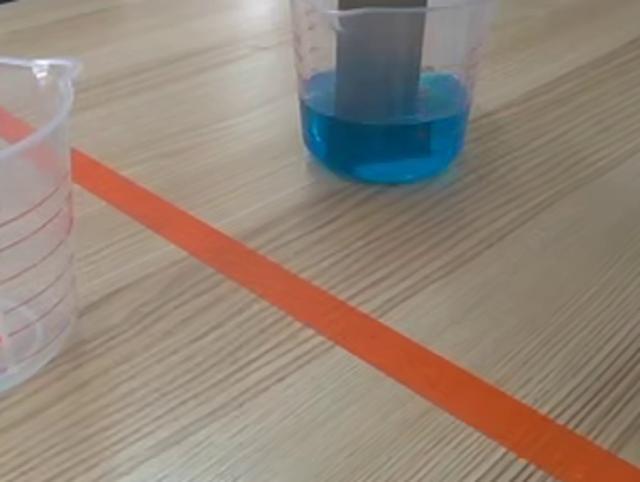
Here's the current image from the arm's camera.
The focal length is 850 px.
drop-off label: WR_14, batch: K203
Estimate how far from the lens the blue solution near (386,136) is. I'd say 36.8 cm.
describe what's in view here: Two clear beakers sit on a light wood-grain surface, one cut off at the left edge and one near the top. The one near the top holds blue liquid with a flat grey piece standing in it. An orange strip runs diagonally across the surface between them.
If I drew a straight line from the blue solution near (386,136) to point (519,384), how long would it be? ~13.4 cm
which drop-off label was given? The drop-off label is WR_14.
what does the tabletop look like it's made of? wood or wood-effect laminate
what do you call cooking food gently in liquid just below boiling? simmering
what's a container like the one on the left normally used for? It's normally used for holding, measuring and pouring liquids.
